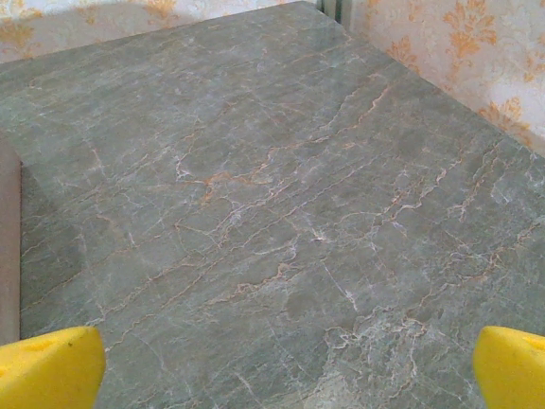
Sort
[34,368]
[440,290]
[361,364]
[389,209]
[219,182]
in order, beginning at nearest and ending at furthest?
1. [34,368]
2. [361,364]
3. [440,290]
4. [389,209]
5. [219,182]

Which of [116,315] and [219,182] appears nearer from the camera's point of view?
[116,315]

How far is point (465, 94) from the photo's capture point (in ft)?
1.107

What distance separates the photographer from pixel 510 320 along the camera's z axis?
165 millimetres

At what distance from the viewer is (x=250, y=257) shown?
0.198m

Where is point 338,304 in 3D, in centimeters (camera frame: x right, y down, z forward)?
(3.2, 4.8, 17.7)

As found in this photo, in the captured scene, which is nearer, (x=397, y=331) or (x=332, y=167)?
(x=397, y=331)

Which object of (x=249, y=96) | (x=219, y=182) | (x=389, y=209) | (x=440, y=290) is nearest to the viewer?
(x=440, y=290)

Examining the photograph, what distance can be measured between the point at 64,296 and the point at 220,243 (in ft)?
0.268

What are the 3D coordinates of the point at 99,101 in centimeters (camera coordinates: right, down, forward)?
(-14.5, -8.6, 31.5)

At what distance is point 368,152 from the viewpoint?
25.2 centimetres

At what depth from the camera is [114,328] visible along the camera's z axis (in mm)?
176

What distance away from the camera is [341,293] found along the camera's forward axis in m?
0.181

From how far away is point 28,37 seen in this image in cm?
37.2

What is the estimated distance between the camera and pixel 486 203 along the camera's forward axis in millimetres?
215

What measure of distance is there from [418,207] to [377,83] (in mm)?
145

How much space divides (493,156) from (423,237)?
0.094 meters

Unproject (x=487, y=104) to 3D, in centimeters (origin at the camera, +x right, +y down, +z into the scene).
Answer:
(19.1, -8.9, 31.9)

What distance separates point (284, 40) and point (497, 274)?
30.3 cm

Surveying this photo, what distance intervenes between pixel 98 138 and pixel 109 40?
182 millimetres

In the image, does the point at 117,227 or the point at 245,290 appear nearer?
the point at 245,290

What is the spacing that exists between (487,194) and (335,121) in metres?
0.117

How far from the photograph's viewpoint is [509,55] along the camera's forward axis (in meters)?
0.287
